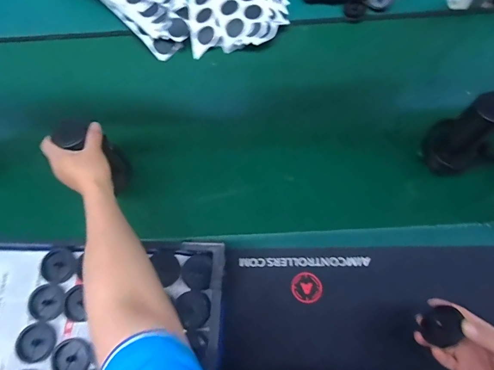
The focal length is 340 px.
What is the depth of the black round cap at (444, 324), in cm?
41.1
